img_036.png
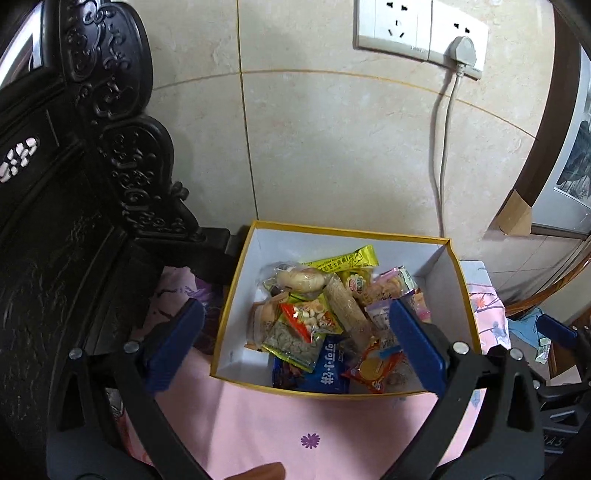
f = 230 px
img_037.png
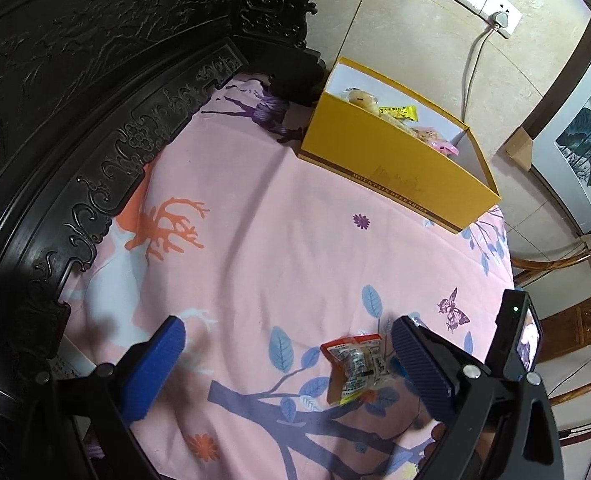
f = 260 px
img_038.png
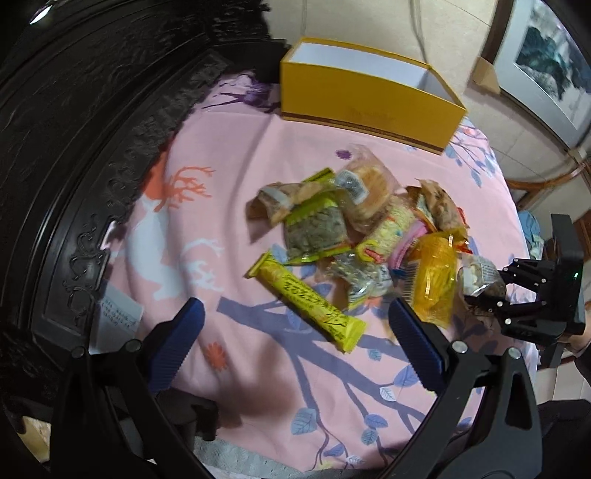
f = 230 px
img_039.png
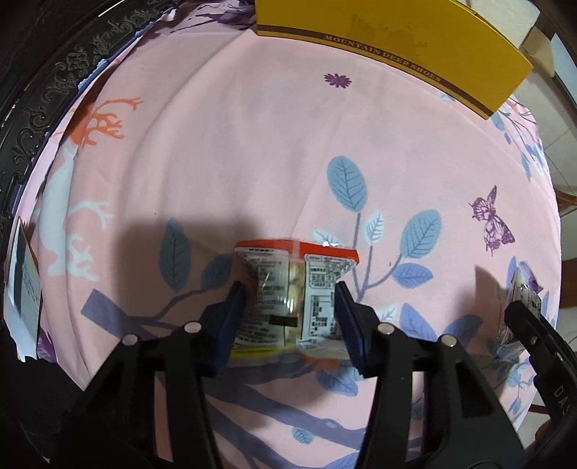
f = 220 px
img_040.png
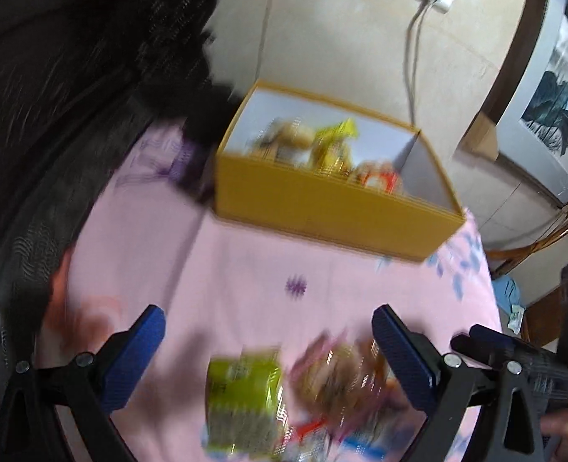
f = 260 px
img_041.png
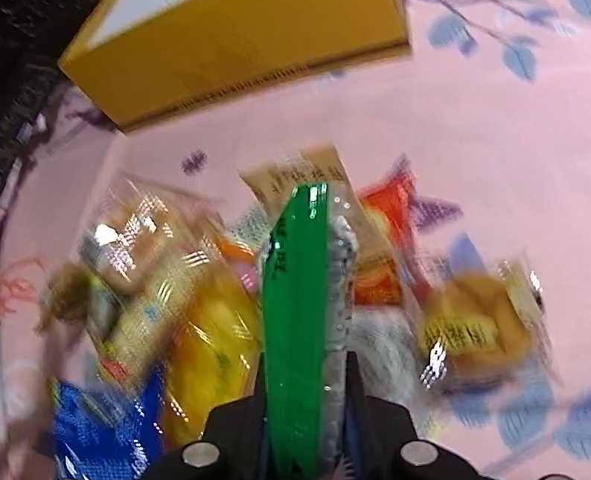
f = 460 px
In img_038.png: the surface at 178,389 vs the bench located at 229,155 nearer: the surface at 178,389
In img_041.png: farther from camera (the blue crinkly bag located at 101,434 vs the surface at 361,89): the surface at 361,89
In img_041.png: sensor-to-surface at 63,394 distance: 11 inches
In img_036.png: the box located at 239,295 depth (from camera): 12 inches
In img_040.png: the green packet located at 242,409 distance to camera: 7 inches
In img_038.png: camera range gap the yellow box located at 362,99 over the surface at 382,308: 3 inches
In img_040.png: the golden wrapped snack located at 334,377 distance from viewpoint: 9 inches
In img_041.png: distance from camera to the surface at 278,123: 15 inches
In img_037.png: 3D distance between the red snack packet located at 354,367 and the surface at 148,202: 11 inches
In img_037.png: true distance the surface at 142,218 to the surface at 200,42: 11 inches
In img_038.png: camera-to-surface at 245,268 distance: 10 inches
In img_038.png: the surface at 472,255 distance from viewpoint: 8 inches
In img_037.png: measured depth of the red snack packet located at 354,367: 9 inches
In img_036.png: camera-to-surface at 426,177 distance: 12 inches
